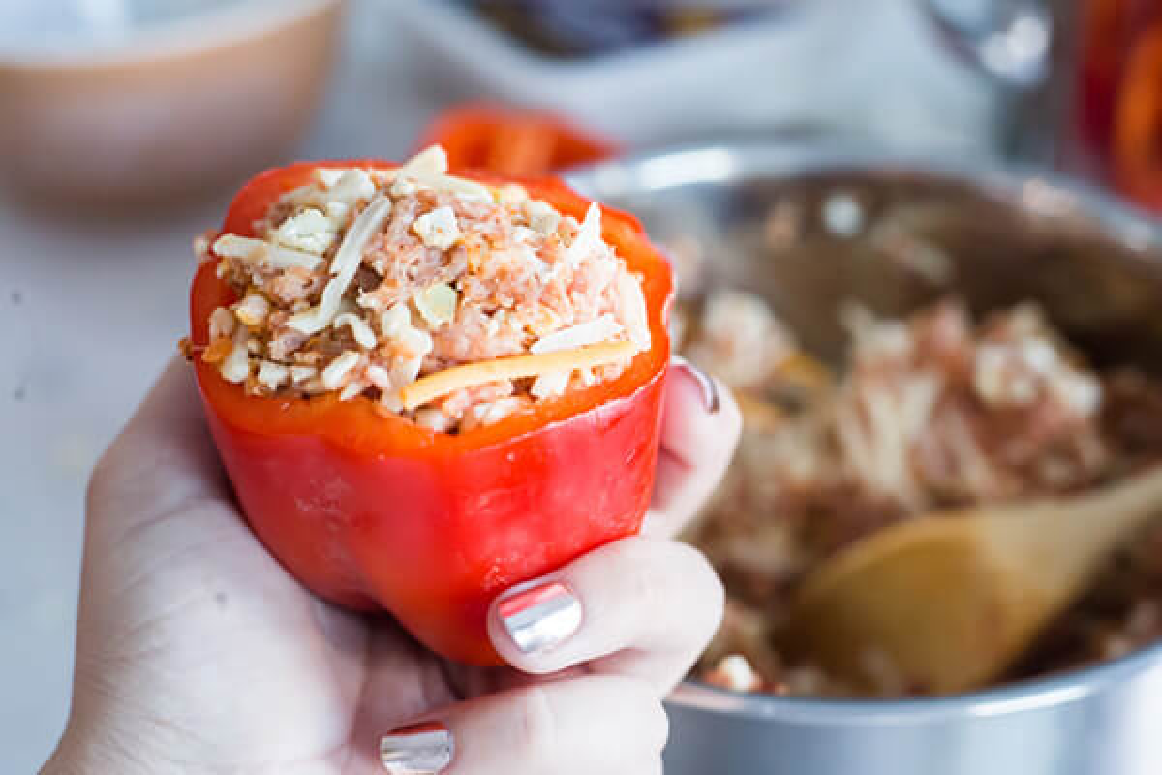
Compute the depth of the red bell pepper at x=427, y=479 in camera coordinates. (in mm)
~320 mm

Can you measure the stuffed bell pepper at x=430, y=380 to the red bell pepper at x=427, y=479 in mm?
~18 mm

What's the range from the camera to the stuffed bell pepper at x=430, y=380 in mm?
~315 mm

